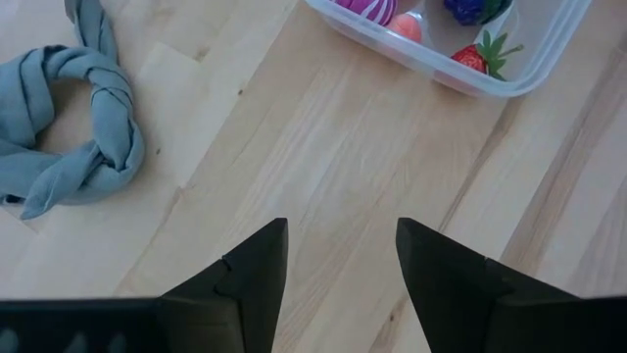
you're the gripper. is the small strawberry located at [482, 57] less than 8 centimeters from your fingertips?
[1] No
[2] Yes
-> 1
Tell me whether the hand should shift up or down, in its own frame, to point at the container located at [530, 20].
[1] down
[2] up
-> 2
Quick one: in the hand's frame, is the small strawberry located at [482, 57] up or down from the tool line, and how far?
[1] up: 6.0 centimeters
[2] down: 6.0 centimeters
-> 1
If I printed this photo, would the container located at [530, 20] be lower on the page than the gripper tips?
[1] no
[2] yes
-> 1
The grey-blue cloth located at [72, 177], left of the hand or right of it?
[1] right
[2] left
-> 2
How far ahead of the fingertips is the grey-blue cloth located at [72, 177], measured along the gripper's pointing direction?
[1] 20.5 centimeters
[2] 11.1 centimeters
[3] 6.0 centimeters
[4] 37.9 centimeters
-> 2
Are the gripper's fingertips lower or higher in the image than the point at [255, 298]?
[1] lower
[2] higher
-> 2
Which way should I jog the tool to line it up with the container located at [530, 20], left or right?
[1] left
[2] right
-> 2
